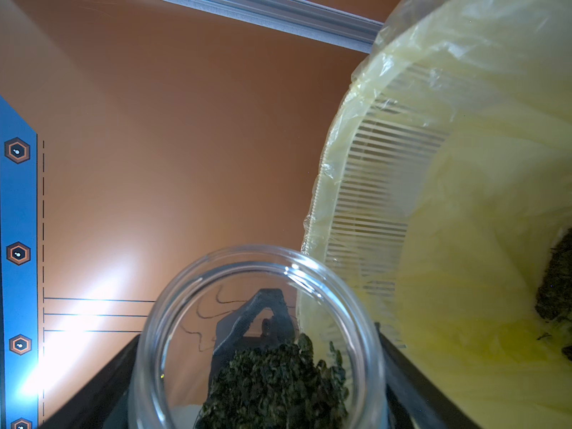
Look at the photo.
<question>Would shoving the yellow bag at x=479, y=222 leftward bring it closer to the middle of the picture?</question>
<answer>Yes</answer>
<question>If the yellow bag at x=479, y=222 gets towed away from the middle of the image, which side goes first, right or left?</question>
<answer>Right</answer>
